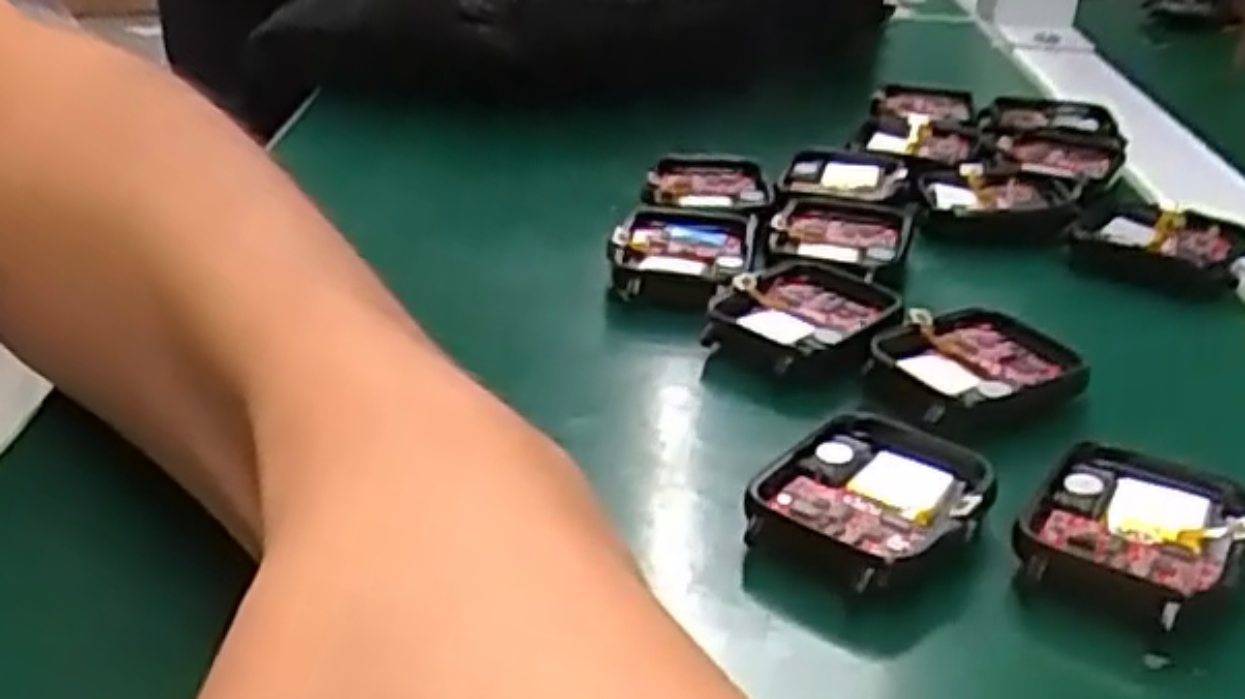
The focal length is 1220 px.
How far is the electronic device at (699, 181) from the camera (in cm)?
36.8
